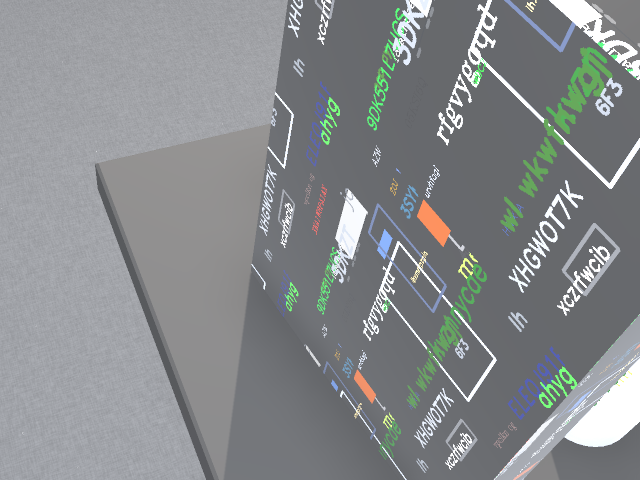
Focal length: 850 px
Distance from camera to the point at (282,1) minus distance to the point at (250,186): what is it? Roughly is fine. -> approx. 45 inches
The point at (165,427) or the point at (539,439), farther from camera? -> the point at (165,427)
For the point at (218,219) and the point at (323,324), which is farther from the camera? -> the point at (218,219)
